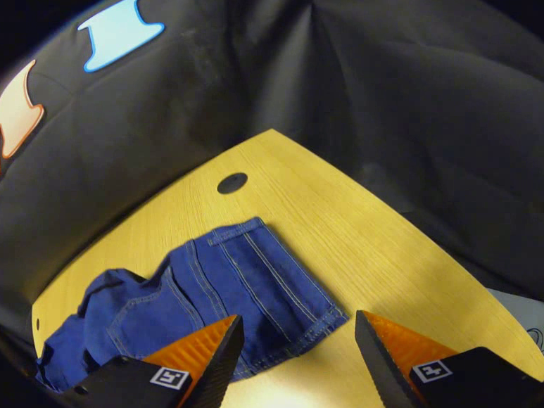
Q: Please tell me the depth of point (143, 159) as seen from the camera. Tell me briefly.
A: Maybe 0.398 m.
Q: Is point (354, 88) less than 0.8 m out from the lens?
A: yes
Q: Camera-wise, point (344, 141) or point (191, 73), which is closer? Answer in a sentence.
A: That would be point (191, 73).
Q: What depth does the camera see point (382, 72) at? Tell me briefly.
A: 0.376 m or so.
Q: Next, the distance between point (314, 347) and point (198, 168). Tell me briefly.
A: Somewhere around 0.433 m.
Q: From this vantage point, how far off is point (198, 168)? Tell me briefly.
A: Looks like 0.471 m.
